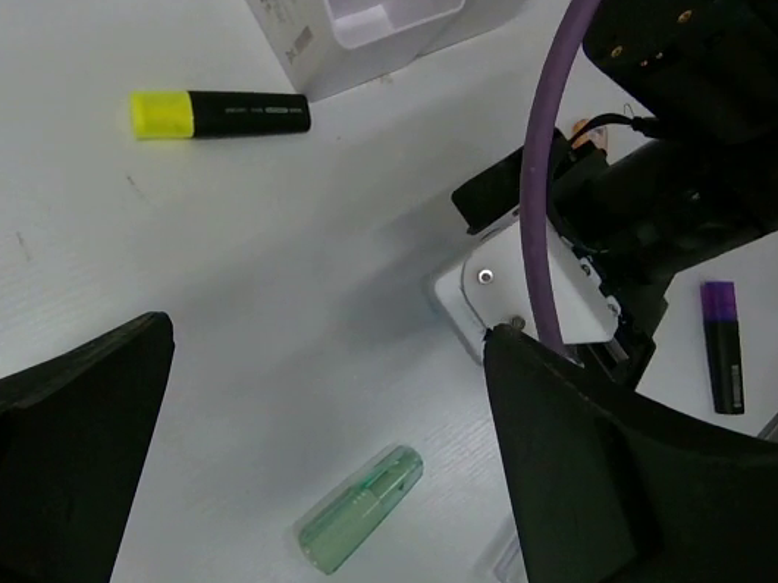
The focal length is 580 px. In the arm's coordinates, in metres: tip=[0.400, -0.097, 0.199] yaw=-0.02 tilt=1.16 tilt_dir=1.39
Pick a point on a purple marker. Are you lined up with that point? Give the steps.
Purple marker: pixel (721, 320)
Going straight down, the gripper lands at: (217, 372)
Error right in the image: about 0.388 m
Error up in the image: about 0.052 m
Image right, in the arm's axes = (cos(yaw), sin(yaw)) = (cos(-0.02), sin(-0.02)) = (1.000, -0.020)
Image up, in the arm's axes = (-sin(yaw), cos(yaw)) = (0.020, 1.000)
Move = error right * image right + error up * image up = 0.388 * (1.000, -0.020) + 0.052 * (0.020, 1.000) = (0.389, 0.044) m
Target = tip + move = (0.400, -0.097) + (0.389, 0.044) = (0.789, -0.053) m
Length of the move = sqrt(0.389^2 + 0.044^2) = 0.391 m
Lined up (within 0.02 m)? 0.391 >= 0.02, so no
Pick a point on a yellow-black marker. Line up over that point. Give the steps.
Yellow-black marker: pixel (163, 115)
Going straight down, the gripper lands at: (217, 372)
Error right in the image: about -0.043 m
Error up in the image: about 0.137 m
Image right, in the arm's axes = (cos(yaw), sin(yaw)) = (cos(-0.02), sin(-0.02)) = (1.000, -0.020)
Image up, in the arm's axes = (-sin(yaw), cos(yaw)) = (0.020, 1.000)
Move = error right * image right + error up * image up = -0.043 * (1.000, -0.020) + 0.137 * (0.020, 1.000) = (-0.040, 0.138) m
Target = tip + move = (0.400, -0.097) + (-0.040, 0.138) = (0.360, 0.041) m
Length of the move = sqrt((-0.040)^2 + 0.138^2) = 0.144 m
Lined up to begin with (within 0.02 m)? 0.144 >= 0.02, so no
